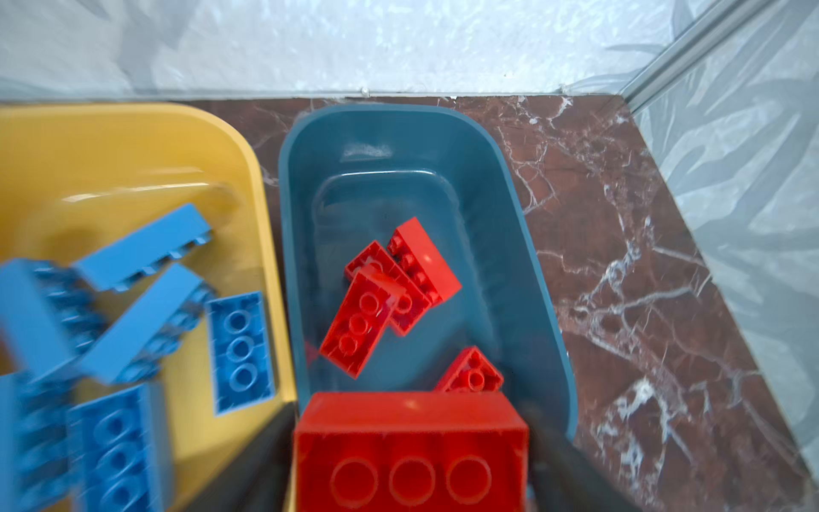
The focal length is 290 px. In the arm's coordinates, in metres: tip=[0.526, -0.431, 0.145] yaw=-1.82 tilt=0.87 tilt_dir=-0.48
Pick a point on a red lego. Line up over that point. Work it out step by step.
Red lego: at (430, 452)
Where the gripper would land: (405, 421)
Gap right in the picture ≈ 0.001 m
Gap up in the picture ≈ -0.004 m
Picture right, in the arm's axes = (cos(yaw), sin(yaw)) = (cos(-1.82), sin(-1.82)) = (-0.247, -0.969)
Picture up, in the arm's axes = (-sin(yaw), cos(yaw)) = (0.969, -0.247)
Move = gap right * picture right + gap up * picture up = 0.001 * (-0.247, -0.969) + (-0.004) * (0.969, -0.247) = (-0.004, 0.000) m
New position = tip + move = (0.526, -0.431) + (-0.004, 0.000) = (0.522, -0.431) m
Length of the move = sqrt((-0.004)^2 + 0.000^2) = 0.004 m
Lined up before moving (within 0.02 m)? 0.004 < 0.02, so yes
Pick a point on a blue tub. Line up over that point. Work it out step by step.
Blue tub: at (376, 166)
Where the gripper would land: (405, 421)
Gap right in the picture ≈ 0.004 m
Gap up in the picture ≈ 0.174 m
Picture right, in the arm's axes = (cos(yaw), sin(yaw)) = (cos(-1.82), sin(-1.82)) = (-0.247, -0.969)
Picture up, in the arm's axes = (-sin(yaw), cos(yaw)) = (0.969, -0.247)
Move = gap right * picture right + gap up * picture up = 0.004 * (-0.247, -0.969) + 0.174 * (0.969, -0.247) = (0.168, -0.047) m
New position = tip + move = (0.526, -0.431) + (0.168, -0.047) = (0.694, -0.478) m
Length of the move = sqrt(0.168^2 + (-0.047)^2) = 0.174 m
Lined up before moving (within 0.02 m)? 0.174 >= 0.02, so no
